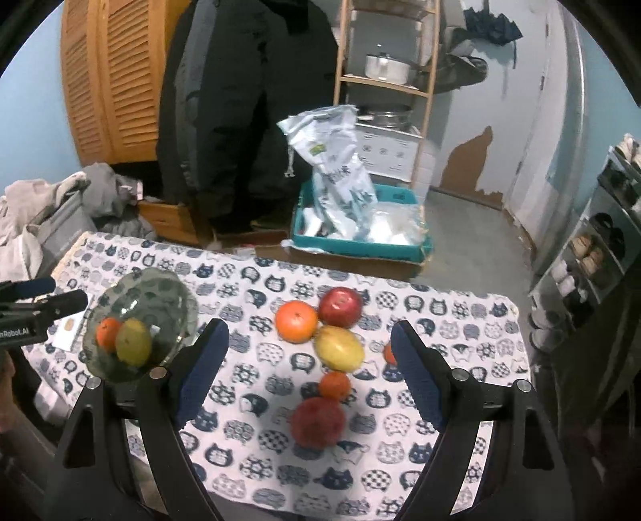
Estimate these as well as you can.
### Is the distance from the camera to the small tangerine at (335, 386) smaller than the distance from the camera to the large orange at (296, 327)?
yep

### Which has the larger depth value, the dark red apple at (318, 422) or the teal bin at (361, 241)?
the teal bin

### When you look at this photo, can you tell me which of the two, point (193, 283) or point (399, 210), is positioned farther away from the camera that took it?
point (399, 210)

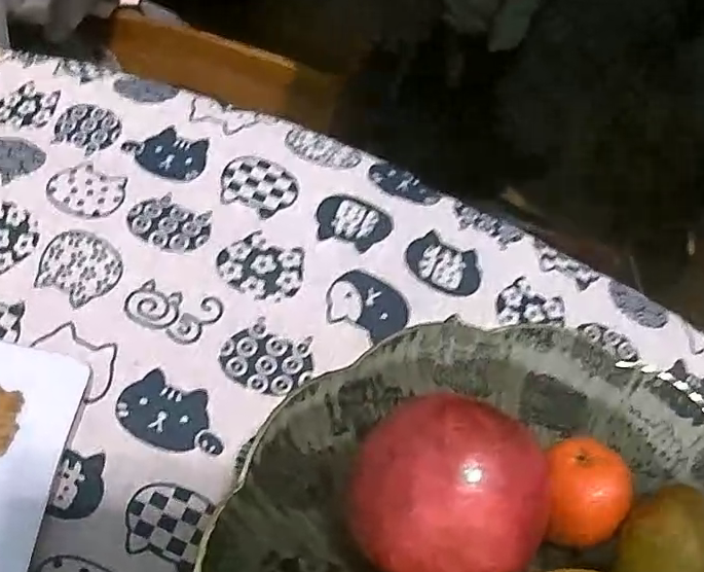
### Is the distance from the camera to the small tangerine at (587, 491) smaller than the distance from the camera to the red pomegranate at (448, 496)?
nope

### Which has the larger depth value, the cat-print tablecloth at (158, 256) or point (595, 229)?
point (595, 229)

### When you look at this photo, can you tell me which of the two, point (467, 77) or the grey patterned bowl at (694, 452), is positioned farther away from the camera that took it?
point (467, 77)

